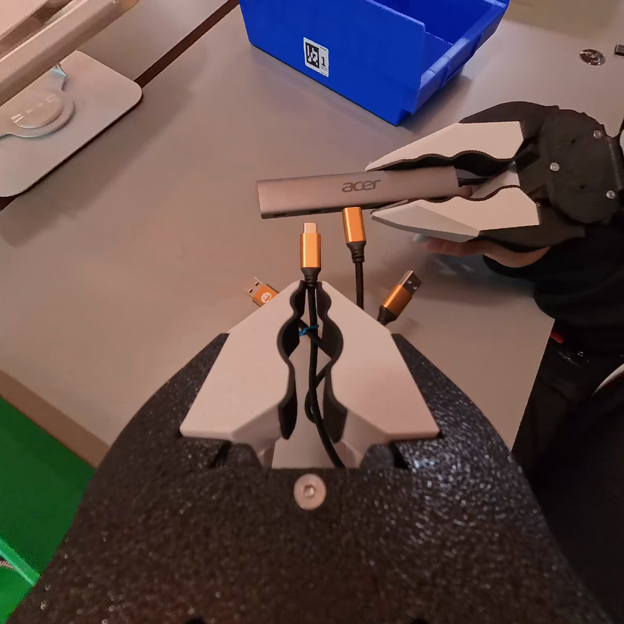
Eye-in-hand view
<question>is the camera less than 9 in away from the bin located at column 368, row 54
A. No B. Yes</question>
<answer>A</answer>
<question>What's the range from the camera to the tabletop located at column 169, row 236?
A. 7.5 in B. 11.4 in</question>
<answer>B</answer>
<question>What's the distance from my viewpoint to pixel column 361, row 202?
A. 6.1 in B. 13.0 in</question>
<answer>A</answer>
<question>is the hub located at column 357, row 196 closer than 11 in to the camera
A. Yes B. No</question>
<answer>A</answer>
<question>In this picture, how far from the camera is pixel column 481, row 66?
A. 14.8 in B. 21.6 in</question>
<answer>A</answer>
